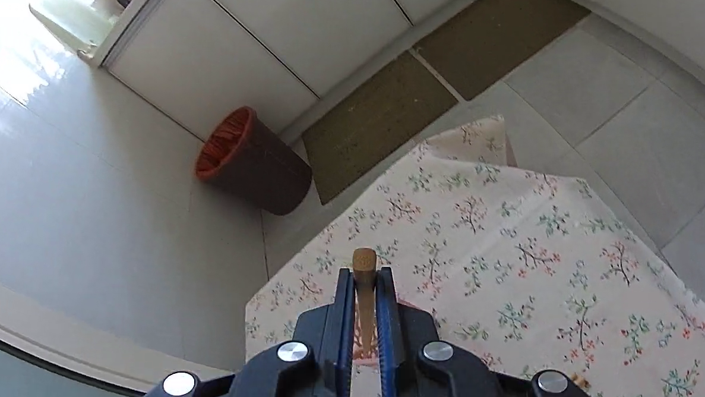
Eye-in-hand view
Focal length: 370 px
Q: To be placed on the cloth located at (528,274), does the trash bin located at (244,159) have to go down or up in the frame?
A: down
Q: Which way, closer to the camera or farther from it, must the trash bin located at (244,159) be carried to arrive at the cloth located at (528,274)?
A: closer
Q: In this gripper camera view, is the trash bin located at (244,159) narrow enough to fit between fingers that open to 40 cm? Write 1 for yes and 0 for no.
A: 1
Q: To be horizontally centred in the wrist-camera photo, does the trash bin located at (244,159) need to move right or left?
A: right
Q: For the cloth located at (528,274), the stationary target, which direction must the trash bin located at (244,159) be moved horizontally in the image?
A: right
